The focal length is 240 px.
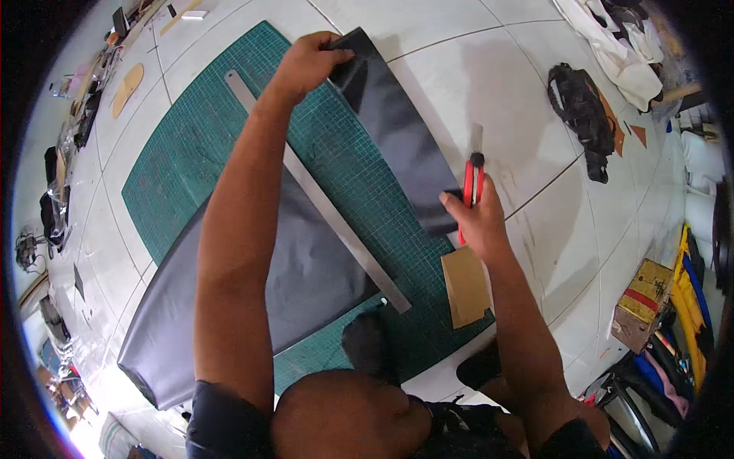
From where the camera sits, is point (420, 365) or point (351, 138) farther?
point (420, 365)

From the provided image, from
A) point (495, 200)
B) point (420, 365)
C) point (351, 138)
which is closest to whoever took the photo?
point (495, 200)

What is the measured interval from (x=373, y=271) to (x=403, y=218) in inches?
4.39

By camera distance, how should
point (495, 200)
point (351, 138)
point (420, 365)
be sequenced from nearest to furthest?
1. point (495, 200)
2. point (351, 138)
3. point (420, 365)

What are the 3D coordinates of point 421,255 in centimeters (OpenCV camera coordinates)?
(9.5, 3.7, 44.2)

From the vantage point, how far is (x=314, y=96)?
0.37 m

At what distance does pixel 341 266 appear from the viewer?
43.0 cm

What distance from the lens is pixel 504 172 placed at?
1.372ft

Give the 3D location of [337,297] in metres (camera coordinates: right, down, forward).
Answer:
(-0.069, 0.122, 0.446)

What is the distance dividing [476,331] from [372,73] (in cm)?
57.0

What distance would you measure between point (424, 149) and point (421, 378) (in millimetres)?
685

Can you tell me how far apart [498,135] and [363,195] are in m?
0.30

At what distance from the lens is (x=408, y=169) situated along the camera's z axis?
13.13 inches

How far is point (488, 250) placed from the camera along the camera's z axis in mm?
281

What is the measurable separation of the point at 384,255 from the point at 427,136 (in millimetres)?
227

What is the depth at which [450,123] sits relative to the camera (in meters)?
0.40

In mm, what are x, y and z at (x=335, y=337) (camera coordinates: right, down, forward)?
(-79, 220, 472)

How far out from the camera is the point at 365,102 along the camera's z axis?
0.30 m

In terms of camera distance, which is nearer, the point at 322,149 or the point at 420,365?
the point at 322,149

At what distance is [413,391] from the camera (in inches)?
25.99

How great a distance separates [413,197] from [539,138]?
357 millimetres

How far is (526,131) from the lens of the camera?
0.40 meters
